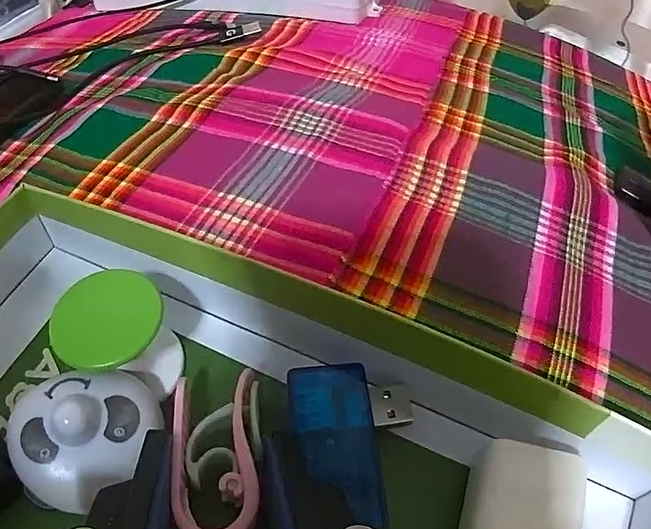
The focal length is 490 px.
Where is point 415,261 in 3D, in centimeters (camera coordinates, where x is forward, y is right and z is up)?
(17.9, 3.4, 0.1)

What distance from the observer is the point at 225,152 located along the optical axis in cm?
21.8

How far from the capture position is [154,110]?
0.242 m

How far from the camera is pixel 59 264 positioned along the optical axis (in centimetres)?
17.0

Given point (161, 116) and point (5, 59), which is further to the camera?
point (5, 59)

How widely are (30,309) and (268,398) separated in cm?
9.6

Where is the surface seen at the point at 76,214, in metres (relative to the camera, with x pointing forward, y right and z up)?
(0.150, -0.083, 0.019)

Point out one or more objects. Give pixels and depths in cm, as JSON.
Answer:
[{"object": "pink-and-green plaid tablecloth", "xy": [377, 149], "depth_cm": 22.3}]

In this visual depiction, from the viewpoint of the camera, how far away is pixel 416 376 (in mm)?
129

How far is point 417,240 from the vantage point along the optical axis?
18.7 centimetres

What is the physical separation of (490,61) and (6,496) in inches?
13.99

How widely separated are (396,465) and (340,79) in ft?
0.705

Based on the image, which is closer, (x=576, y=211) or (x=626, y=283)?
(x=626, y=283)

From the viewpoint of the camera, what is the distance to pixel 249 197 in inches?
7.77

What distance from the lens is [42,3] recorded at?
0.399 meters

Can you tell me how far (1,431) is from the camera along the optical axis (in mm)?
122

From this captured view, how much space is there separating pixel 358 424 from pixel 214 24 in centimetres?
30.9

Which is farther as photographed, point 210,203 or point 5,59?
point 5,59
